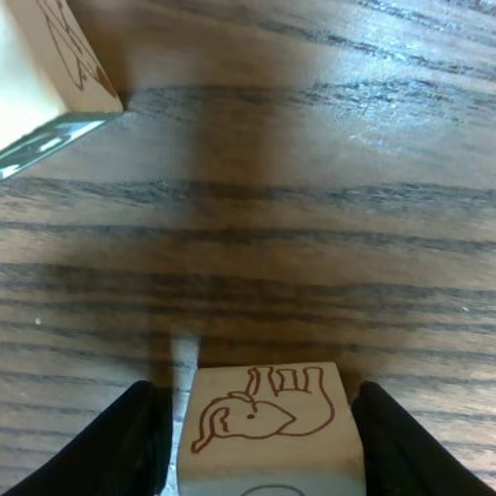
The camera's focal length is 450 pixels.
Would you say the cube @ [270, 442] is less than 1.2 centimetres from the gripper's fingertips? nope
